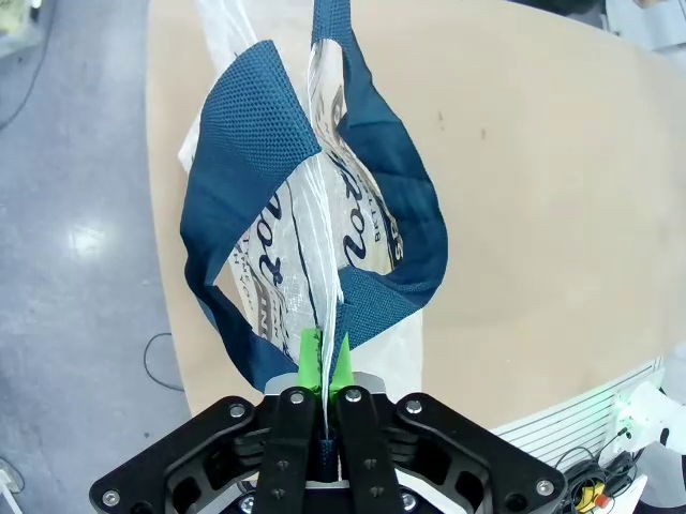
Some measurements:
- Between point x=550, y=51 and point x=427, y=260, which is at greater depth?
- Point x=550, y=51
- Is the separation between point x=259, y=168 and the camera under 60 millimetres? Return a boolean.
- False
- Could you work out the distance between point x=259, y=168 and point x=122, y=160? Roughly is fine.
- 1263 millimetres
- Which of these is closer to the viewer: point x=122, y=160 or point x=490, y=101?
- Point x=490, y=101
